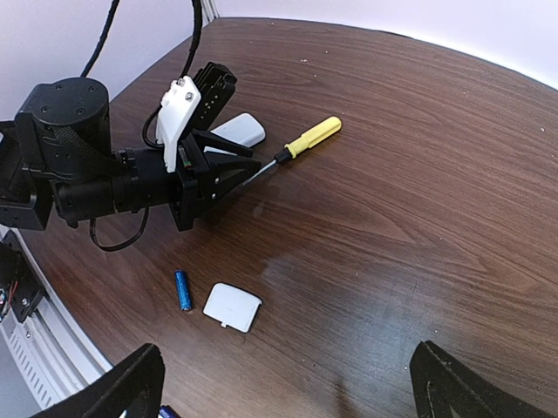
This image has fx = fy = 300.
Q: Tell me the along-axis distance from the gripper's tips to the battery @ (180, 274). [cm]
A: 17 cm
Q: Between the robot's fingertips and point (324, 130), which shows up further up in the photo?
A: point (324, 130)
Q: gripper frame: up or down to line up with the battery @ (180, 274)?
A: down
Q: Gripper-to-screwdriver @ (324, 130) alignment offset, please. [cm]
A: right by 5 cm; up by 3 cm
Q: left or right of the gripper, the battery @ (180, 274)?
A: left
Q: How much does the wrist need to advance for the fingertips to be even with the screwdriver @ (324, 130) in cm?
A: 30 cm
